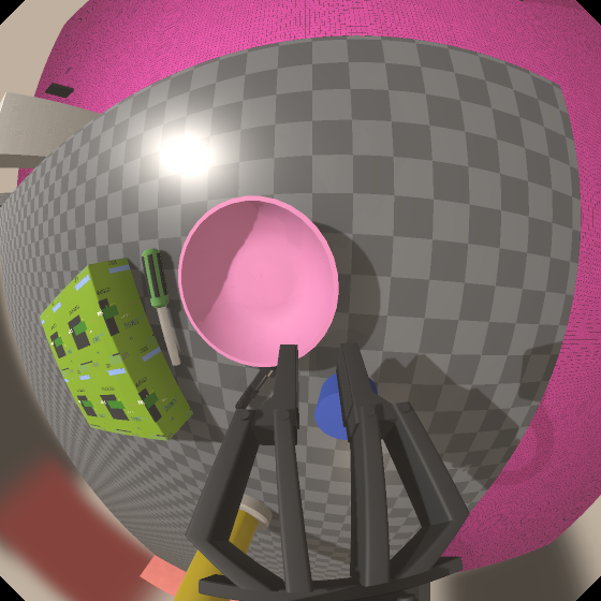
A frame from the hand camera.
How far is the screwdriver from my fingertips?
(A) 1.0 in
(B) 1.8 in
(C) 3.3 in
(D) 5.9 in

D

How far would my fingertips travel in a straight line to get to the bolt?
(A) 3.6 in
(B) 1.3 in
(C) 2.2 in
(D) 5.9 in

A

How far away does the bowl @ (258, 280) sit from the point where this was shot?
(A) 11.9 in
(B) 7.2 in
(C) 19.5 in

B

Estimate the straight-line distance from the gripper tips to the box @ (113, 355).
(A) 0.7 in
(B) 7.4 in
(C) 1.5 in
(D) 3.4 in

B

